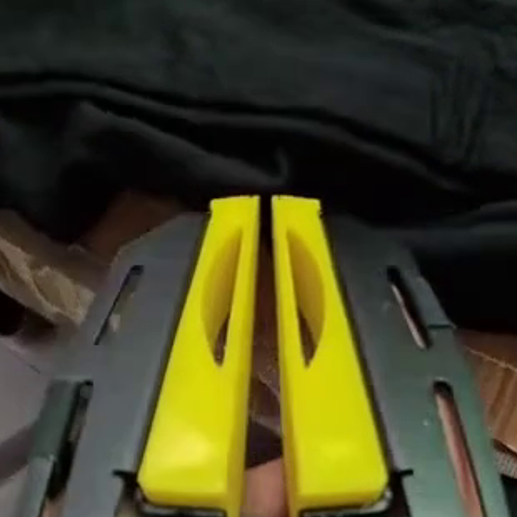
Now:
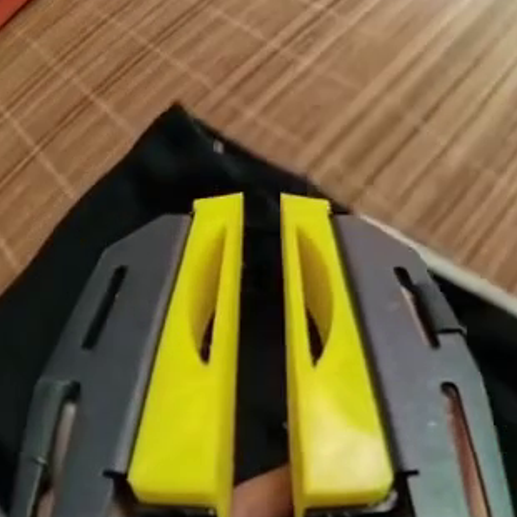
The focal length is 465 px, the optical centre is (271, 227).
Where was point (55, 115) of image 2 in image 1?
out of view
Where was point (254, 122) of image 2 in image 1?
out of view
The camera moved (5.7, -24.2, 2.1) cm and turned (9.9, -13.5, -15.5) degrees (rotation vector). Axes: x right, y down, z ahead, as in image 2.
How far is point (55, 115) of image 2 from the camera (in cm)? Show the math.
Match in image 1: out of view, so can't triangulate
Estimated depth ≈ 42.6 cm
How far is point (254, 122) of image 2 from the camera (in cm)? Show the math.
Match in image 1: out of view, so can't triangulate
Estimated depth ≈ 37.2 cm
